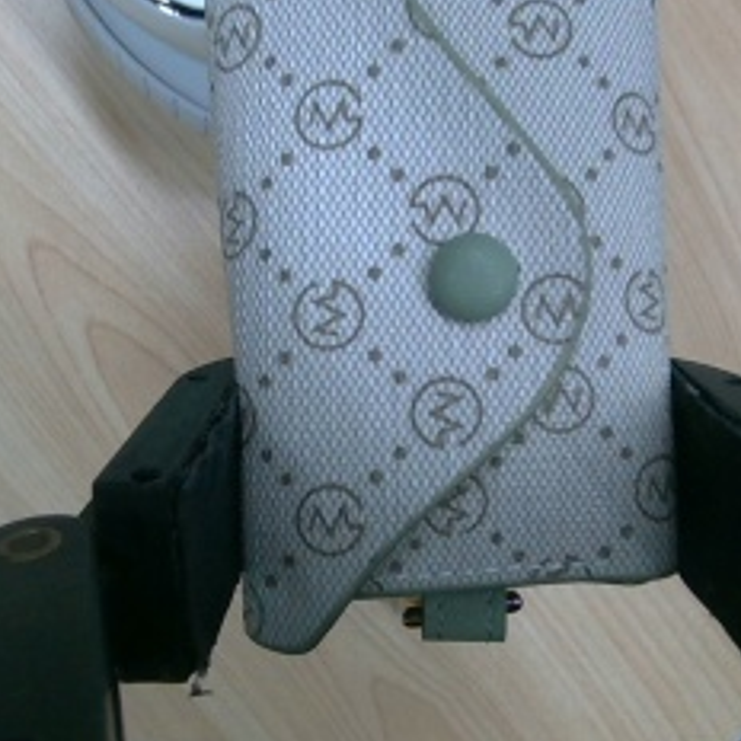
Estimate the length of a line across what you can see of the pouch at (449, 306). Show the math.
Real size ~ 5.3 cm
Edge pixels: (236, 315), (663, 298)
Size in pixels = sqrt((663 - 236)**2 + (315 - 298)**2) = 427 px
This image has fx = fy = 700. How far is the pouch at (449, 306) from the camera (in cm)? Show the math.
Depth = focal length * real size / size in pixels = 700 * 5.3 / 427 = 8.7 cm
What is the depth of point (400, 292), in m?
0.08
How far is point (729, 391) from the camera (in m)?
0.09
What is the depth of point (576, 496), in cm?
8.6
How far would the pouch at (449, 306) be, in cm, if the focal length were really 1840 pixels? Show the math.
Depth = focal length * real size / size in pixels = 1840 * 5.3 / 427 = 22.8 cm
